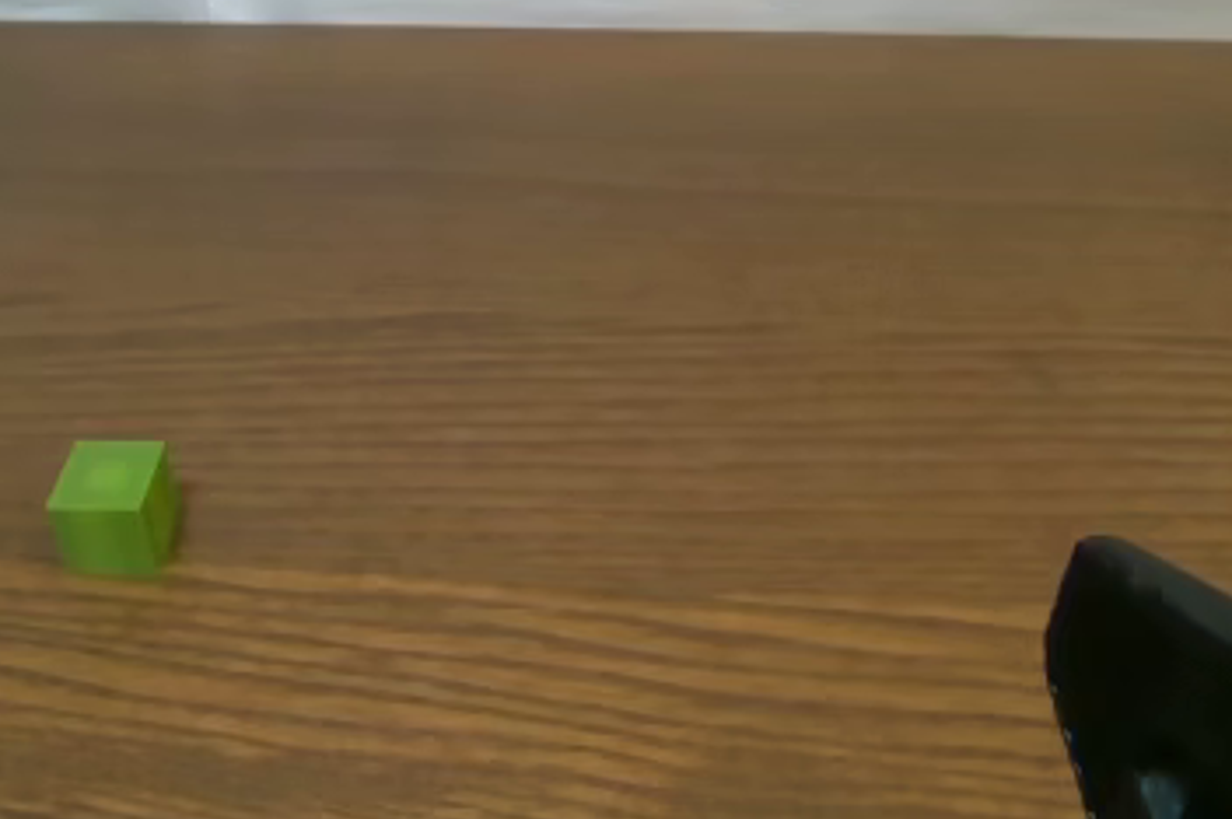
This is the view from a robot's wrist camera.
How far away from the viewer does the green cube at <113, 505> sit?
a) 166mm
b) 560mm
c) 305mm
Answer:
c
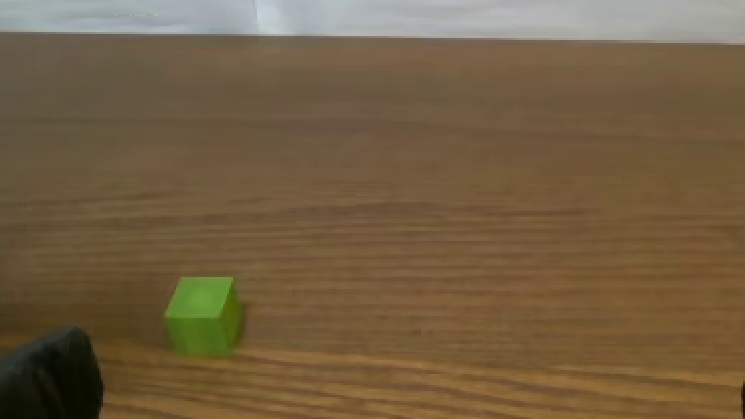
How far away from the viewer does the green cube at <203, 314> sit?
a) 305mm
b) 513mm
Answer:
a
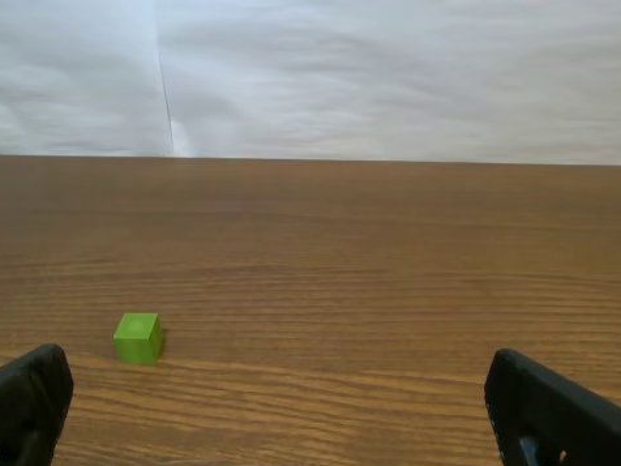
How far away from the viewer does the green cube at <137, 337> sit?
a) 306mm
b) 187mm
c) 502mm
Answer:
a
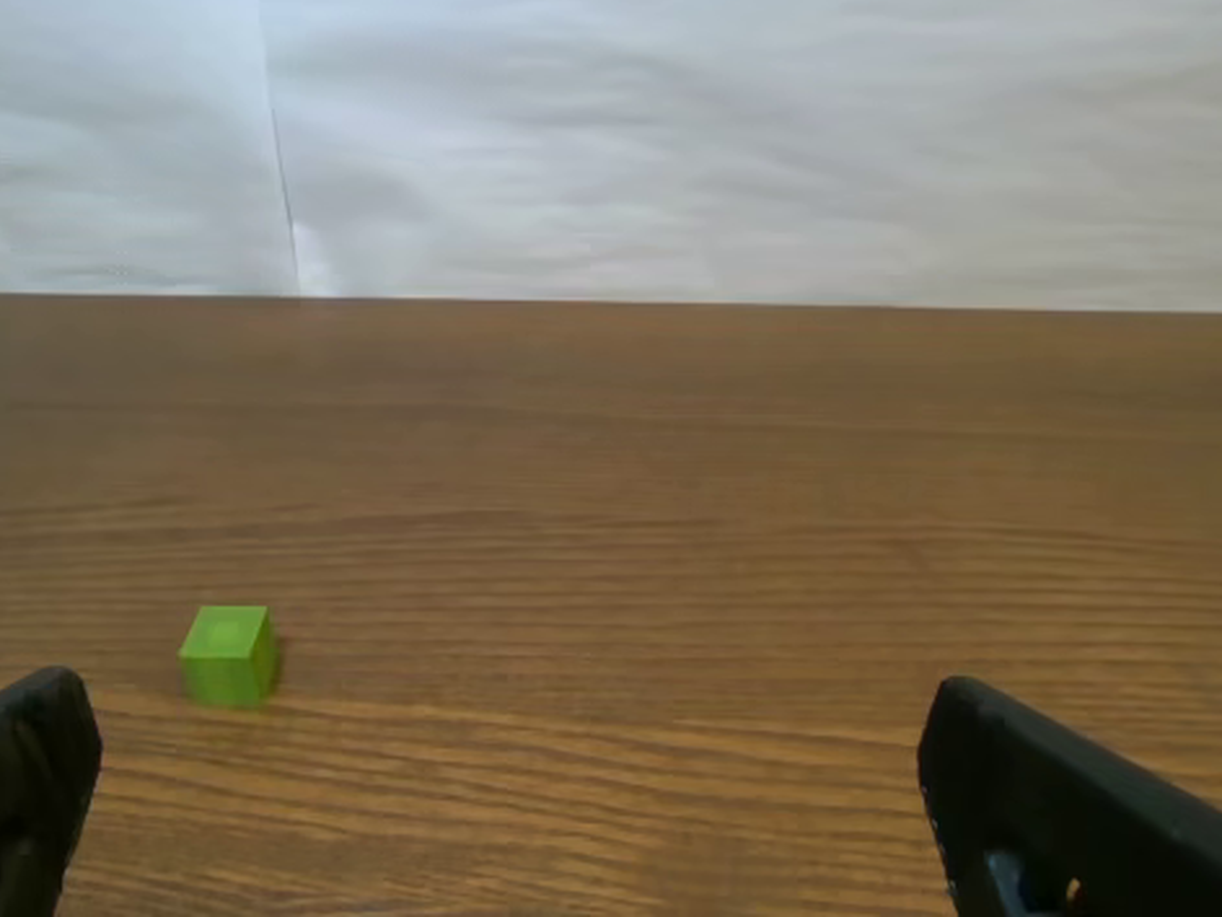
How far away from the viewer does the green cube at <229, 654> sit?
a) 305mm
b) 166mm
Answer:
a
